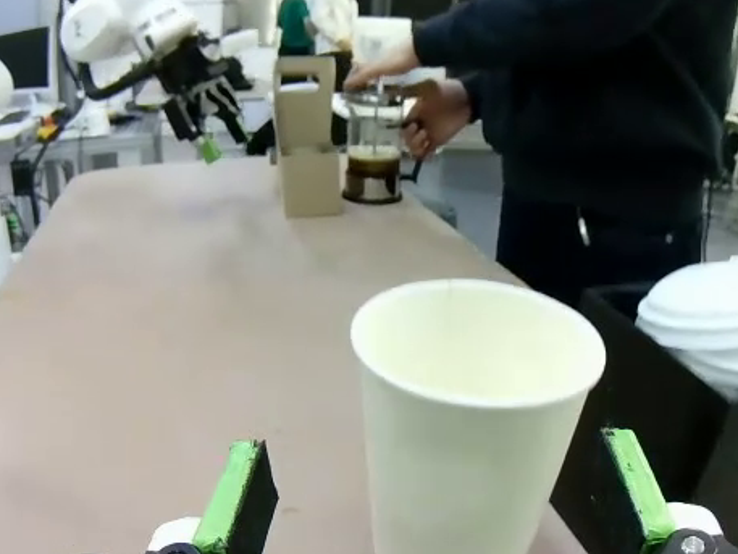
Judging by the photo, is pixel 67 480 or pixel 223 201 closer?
pixel 67 480

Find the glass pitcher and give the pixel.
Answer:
(375,149)

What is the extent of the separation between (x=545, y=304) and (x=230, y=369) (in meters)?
0.322

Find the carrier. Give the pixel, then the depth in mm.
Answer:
(310, 134), 905 mm

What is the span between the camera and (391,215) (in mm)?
855

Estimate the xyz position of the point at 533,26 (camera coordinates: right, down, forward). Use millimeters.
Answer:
(173, -271, 580)

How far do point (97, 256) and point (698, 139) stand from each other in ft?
2.454

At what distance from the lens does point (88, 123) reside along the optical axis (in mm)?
2191

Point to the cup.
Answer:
(475,448)

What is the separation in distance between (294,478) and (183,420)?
10.4 centimetres

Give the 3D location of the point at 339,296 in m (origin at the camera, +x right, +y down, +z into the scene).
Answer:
(-0.030, 0.020, 0.605)

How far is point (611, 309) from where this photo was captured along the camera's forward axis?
268mm

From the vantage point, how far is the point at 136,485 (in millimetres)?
342

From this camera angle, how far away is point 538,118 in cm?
67.9

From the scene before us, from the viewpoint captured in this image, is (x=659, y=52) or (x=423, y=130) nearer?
(x=659, y=52)

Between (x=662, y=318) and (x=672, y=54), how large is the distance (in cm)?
47.5

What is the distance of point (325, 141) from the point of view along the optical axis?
91.4 cm

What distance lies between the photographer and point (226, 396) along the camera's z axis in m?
0.436

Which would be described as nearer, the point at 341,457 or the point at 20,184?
the point at 341,457

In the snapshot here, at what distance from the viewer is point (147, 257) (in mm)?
692
